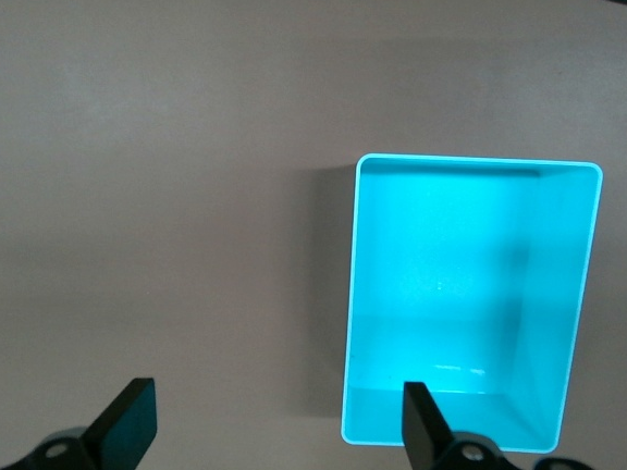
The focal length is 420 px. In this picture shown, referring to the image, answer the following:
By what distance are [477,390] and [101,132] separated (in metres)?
0.583

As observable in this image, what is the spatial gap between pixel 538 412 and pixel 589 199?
0.255 meters

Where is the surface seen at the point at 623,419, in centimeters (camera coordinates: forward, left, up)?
(56.2, -41.5, -24.8)

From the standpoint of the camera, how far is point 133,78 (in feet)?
1.624

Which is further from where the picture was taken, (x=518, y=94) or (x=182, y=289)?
(x=182, y=289)

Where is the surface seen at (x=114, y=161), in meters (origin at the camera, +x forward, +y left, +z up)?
(0.513, 0.244, 0.090)

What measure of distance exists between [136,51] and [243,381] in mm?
434

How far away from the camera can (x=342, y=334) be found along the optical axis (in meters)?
0.549

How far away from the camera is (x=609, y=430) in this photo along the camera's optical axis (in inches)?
22.27

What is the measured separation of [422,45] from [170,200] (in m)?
0.352

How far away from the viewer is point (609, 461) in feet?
1.885

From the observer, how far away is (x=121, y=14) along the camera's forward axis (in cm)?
48.2

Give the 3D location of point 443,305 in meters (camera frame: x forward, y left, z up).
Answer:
(0.539, -0.166, -0.090)

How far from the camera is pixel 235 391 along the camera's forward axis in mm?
567

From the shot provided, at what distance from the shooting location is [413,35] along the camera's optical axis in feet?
1.575

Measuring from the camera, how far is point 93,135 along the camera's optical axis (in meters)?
0.508

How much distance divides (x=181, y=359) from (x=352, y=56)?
441 mm

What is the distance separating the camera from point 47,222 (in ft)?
1.736

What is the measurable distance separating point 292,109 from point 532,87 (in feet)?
0.922

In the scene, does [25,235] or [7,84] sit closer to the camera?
[7,84]

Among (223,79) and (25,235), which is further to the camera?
(25,235)
